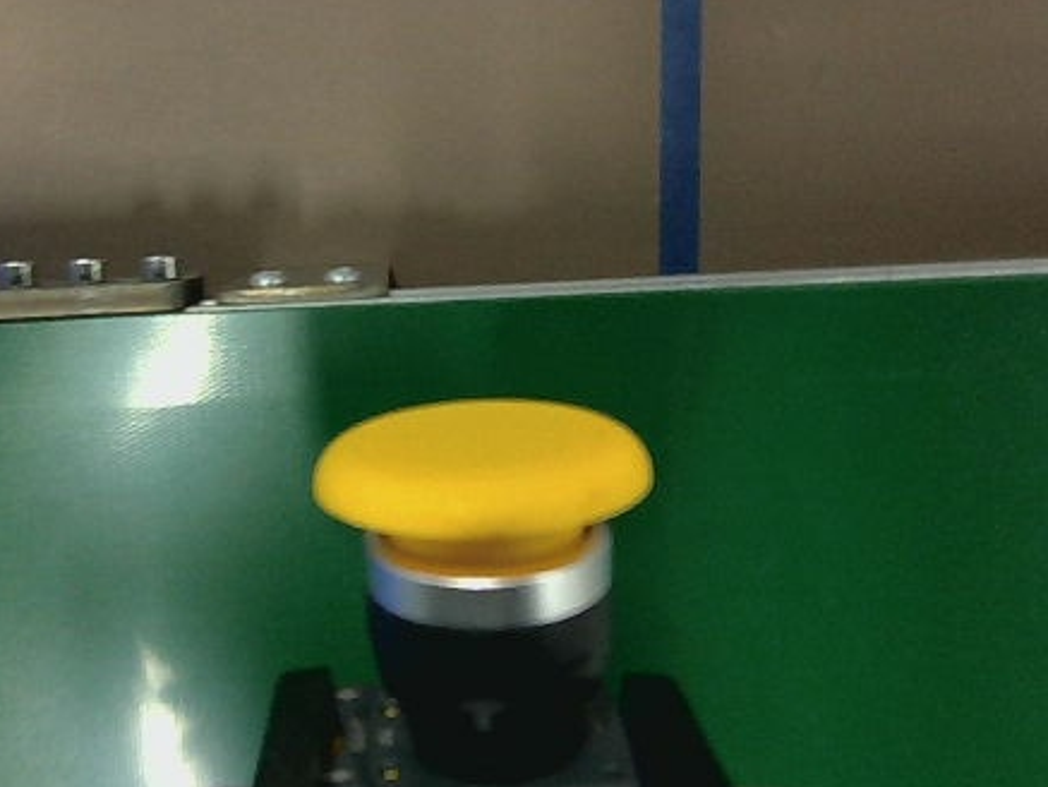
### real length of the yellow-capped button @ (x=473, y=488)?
Around 0.044 m long.

